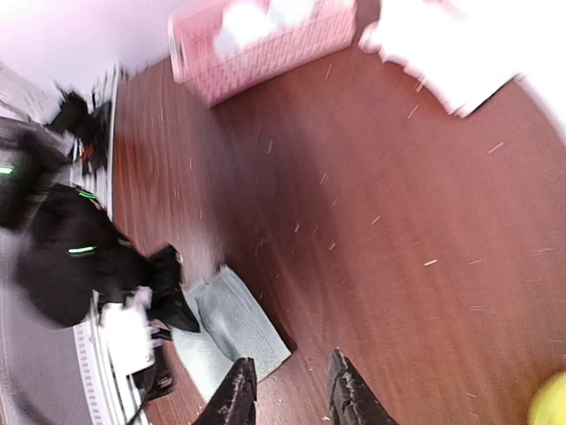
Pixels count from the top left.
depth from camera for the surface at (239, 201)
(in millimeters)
385 millimeters
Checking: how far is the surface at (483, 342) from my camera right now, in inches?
10.1 inches
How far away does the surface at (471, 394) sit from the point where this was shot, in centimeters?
23.9 centimeters
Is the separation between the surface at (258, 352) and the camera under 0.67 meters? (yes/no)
yes
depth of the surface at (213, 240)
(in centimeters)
37.6 centimeters
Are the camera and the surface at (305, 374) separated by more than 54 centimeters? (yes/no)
no
